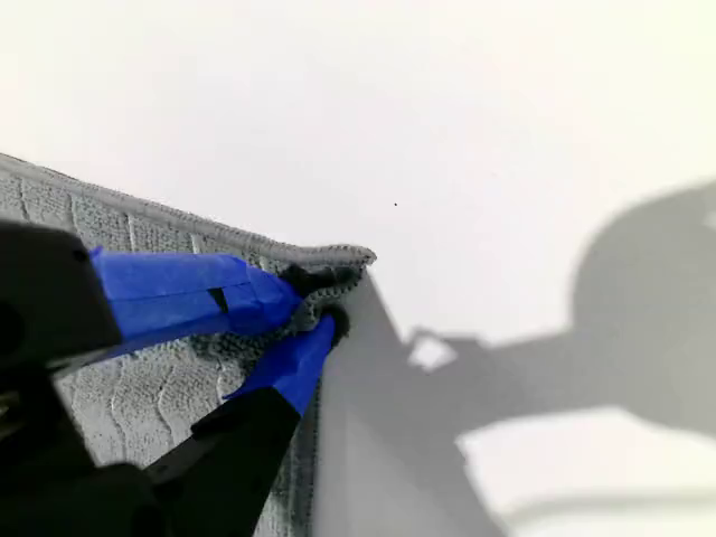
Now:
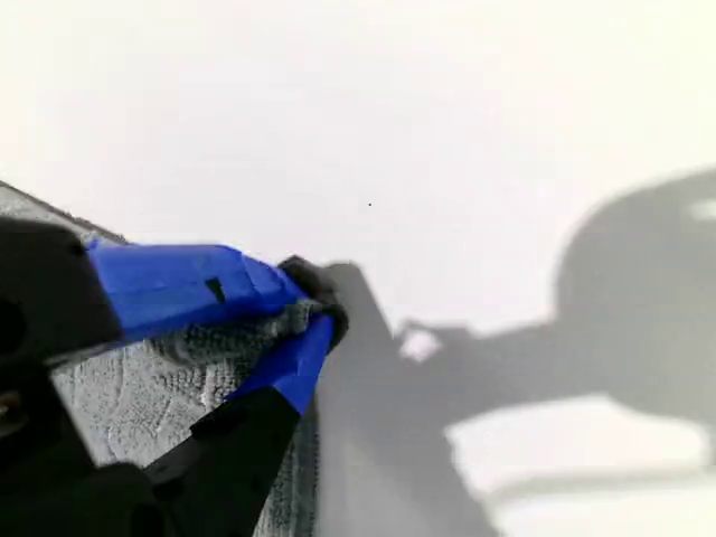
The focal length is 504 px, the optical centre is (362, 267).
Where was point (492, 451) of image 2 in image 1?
[503, 463]
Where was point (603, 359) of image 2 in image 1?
[619, 371]
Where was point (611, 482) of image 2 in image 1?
[625, 497]
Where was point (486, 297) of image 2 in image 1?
[498, 305]
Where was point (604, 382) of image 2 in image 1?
[619, 394]
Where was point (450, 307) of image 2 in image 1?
[461, 315]
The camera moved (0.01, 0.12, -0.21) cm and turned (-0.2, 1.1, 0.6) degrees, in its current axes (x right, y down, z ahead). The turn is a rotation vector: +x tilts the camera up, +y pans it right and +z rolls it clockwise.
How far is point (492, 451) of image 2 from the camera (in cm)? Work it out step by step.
In image 1: (503, 463)
Lens distortion: small
Without the rotation = (503, 463) rotated by (0.2, -1.1, -0.6) degrees = (494, 459)
Parallax in y = 459 − 451 = 8 px, too small to triangulate
Estimated depth ≈ 13.6 cm
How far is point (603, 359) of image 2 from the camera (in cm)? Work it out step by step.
In image 1: (619, 371)
Lens distortion: small
Without the rotation = (619, 371) rotated by (0.2, -1.1, -0.6) degrees = (608, 366)
Parallax in y = 366 − 359 = 7 px, too small to triangulate
Estimated depth ≈ 11.6 cm
